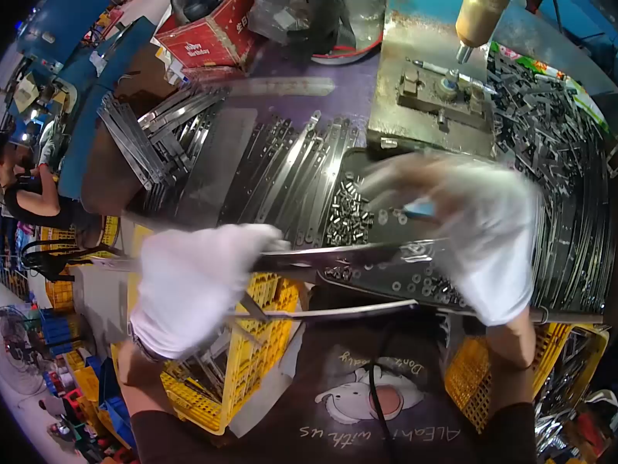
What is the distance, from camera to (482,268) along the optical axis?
3.70 inches

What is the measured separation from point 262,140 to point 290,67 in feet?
0.640

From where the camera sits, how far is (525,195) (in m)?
0.077

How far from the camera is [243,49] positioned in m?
0.417

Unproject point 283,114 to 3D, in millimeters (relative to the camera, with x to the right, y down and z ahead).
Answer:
(-53, -233, 431)

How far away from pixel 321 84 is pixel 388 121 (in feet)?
0.788

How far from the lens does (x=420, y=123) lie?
25.3 centimetres

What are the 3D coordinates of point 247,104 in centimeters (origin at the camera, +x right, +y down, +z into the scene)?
(-13.8, -27.5, 45.3)

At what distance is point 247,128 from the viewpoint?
44.5 cm

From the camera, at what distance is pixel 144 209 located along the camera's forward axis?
48.5 centimetres

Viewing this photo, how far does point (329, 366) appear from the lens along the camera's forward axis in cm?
31.1

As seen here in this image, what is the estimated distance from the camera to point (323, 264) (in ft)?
1.062

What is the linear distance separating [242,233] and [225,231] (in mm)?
13

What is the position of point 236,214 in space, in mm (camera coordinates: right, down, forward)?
(-137, -33, 431)

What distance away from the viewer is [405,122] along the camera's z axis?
257 millimetres
